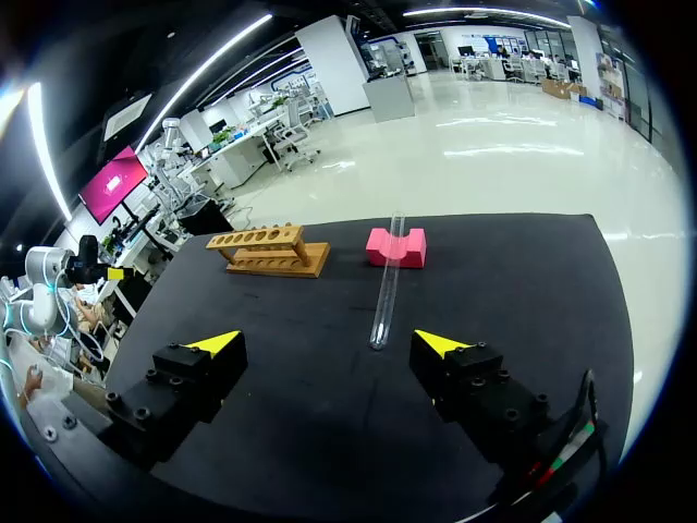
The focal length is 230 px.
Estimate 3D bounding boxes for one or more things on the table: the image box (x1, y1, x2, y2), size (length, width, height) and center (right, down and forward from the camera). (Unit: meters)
- pink block: [366, 228, 427, 268]; [0.083, 0.039, 0.039]; [0.072, -0.016, 0.326] m

